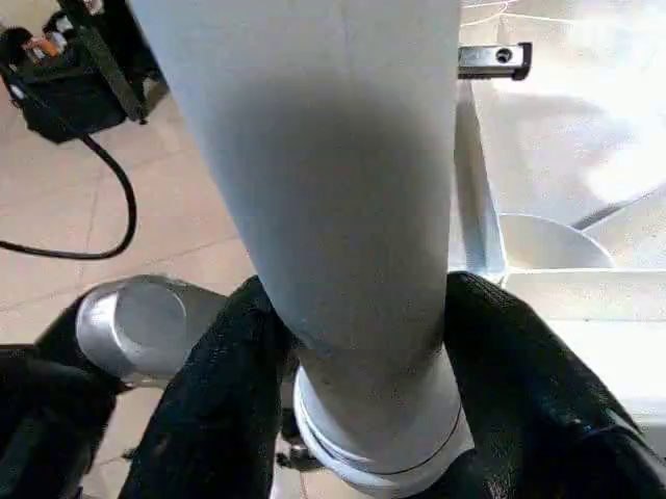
Please tell me the depth of the point at (492,347) as seen from the camera.
7.7 cm
depth of the point at (257,418)
7.2 cm
Checking: how far is the point at (331,235) from the point at (188,443)?
3.9 cm
